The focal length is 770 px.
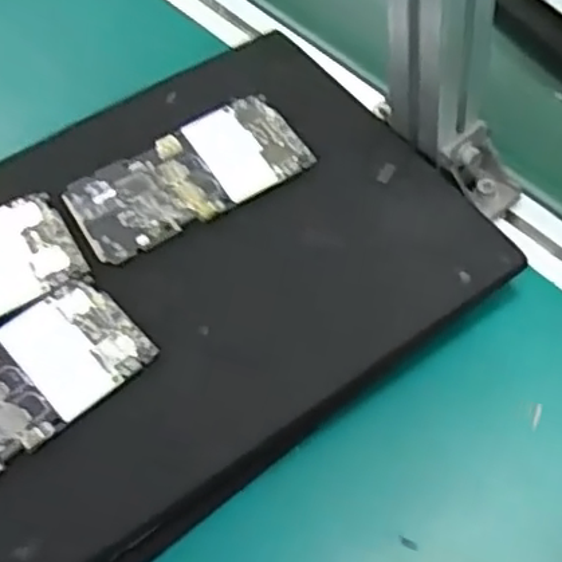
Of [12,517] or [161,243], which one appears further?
[161,243]

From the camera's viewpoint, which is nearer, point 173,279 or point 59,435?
point 59,435

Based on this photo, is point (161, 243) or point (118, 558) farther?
point (161, 243)

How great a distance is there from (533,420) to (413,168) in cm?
16.3

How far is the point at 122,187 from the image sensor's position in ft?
1.53

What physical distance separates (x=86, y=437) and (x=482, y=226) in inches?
9.06

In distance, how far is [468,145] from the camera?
455mm

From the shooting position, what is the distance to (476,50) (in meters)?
0.41

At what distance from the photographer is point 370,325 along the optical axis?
0.40 metres

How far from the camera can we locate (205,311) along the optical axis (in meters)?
0.41

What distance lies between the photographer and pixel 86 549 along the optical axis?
0.35 metres

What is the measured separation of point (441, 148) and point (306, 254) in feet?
0.34

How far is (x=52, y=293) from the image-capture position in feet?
1.41

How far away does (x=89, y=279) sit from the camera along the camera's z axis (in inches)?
17.07

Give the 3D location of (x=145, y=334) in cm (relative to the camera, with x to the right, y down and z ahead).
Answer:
(-6.7, 2.8, 41.0)

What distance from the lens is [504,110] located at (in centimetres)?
51.8

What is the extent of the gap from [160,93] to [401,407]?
0.26 metres

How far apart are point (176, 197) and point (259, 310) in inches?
3.47

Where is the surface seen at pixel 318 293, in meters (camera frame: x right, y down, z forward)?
(0.022, 0.007, 0.416)

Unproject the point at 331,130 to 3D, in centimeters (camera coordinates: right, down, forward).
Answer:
(3.2, -8.9, 47.0)

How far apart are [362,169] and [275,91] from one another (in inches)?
3.29
